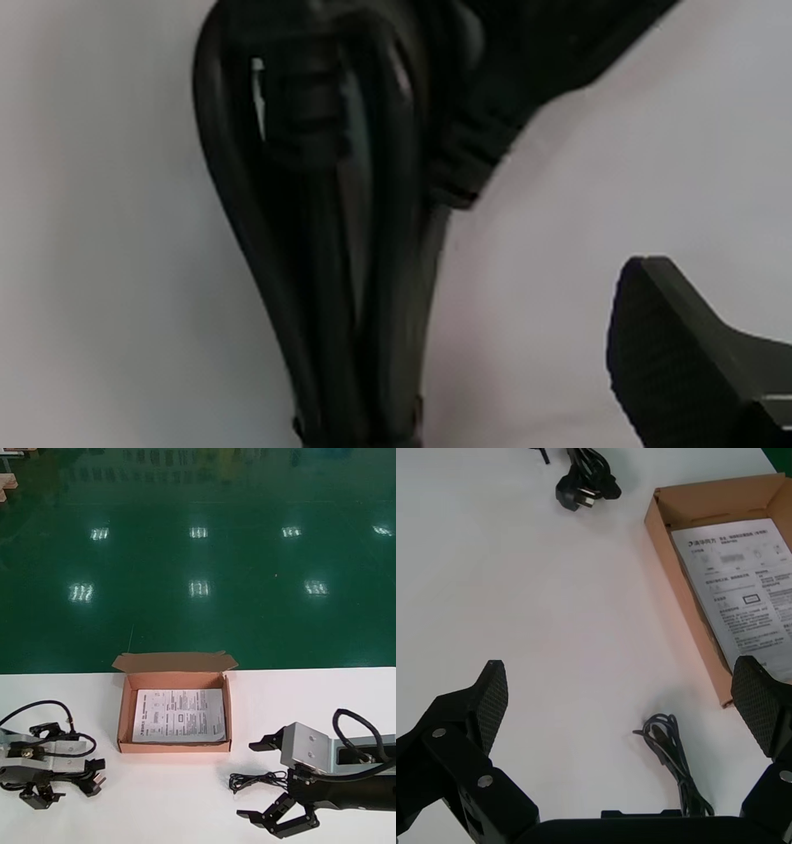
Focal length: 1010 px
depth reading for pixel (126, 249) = 22 centimetres
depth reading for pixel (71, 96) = 21 centimetres
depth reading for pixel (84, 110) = 21 centimetres
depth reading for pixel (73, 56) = 21 centimetres
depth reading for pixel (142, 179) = 21 centimetres
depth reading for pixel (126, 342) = 22 centimetres
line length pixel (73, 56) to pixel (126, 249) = 4 centimetres
